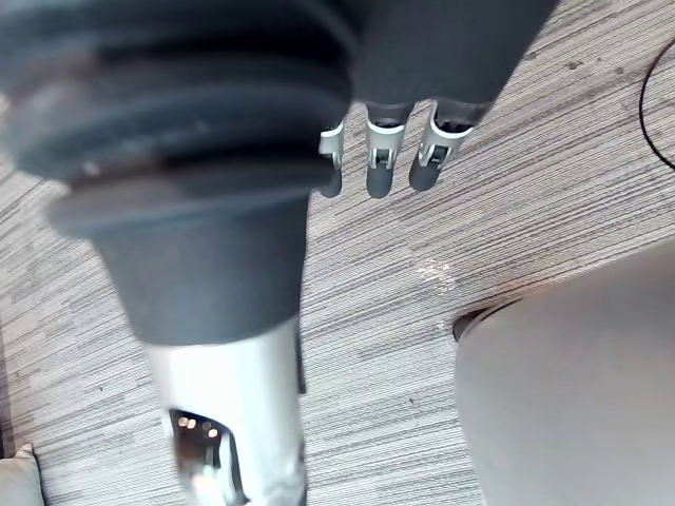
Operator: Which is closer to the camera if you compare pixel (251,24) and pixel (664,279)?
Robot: pixel (251,24)
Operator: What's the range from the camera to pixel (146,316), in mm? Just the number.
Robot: 46
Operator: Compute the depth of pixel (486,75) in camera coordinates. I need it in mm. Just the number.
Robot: 70
